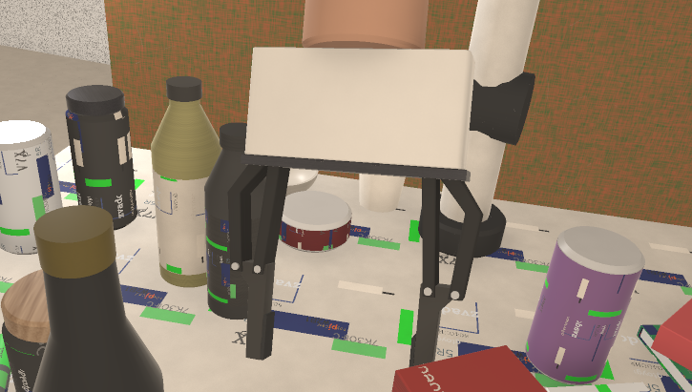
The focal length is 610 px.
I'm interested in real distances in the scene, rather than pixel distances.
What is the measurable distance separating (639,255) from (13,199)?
55.4 cm

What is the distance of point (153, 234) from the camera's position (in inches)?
26.14

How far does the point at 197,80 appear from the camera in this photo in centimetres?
52.7

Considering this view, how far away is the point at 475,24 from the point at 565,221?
11.91 inches

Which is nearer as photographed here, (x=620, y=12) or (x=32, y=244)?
(x=32, y=244)

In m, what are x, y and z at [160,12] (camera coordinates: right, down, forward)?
(-0.273, -0.270, 0.898)

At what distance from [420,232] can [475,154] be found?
117mm

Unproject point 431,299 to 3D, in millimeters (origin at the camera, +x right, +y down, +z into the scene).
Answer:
(48, 58, 342)

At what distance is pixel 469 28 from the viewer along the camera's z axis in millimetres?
845

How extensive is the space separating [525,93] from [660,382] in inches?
11.20

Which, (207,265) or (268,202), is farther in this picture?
(207,265)

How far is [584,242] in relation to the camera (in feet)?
1.596

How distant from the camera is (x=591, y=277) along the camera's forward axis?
1.524 feet

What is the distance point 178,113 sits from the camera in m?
0.521

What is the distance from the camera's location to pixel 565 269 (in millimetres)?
479

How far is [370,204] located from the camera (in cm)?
74.8

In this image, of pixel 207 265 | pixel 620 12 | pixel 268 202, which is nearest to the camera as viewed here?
pixel 268 202

